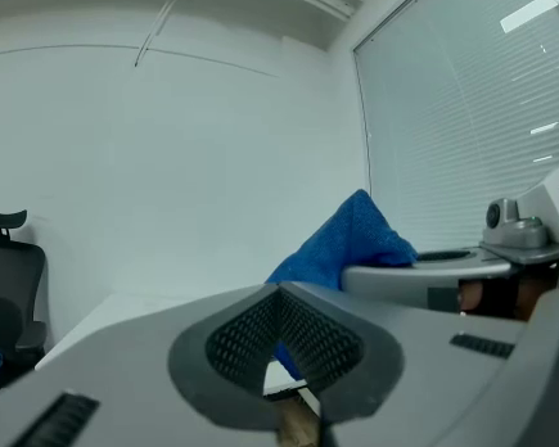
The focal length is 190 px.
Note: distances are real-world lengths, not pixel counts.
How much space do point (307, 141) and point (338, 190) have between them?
381mm

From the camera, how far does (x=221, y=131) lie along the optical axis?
37.33 inches

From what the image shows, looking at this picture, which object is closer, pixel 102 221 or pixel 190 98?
pixel 102 221

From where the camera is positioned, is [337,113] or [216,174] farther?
[337,113]

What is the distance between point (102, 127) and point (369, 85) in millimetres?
1550

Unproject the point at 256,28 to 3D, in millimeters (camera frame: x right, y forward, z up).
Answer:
(-179, 994, 1428)

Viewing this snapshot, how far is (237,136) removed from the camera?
0.983 m

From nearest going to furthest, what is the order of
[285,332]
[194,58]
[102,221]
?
[285,332] < [102,221] < [194,58]

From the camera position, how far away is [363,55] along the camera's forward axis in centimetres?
94.3

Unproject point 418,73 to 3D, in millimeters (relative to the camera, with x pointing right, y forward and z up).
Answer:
(708, 661, 716)

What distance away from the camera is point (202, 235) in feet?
3.054

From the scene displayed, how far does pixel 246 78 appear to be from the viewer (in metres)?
0.987

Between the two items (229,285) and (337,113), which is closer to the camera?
(229,285)

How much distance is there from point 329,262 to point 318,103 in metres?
1.401

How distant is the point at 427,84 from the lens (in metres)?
0.638

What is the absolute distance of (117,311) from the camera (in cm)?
63.6

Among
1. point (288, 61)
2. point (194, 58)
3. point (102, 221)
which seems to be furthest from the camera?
point (288, 61)

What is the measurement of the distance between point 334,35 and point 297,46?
0.378 m

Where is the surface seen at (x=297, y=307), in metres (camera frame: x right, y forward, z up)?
(0.009, 0.096, -0.042)

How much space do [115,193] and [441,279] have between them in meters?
1.105

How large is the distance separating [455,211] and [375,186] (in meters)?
0.436

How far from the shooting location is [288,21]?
3.597ft

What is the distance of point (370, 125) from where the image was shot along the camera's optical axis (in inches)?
38.72
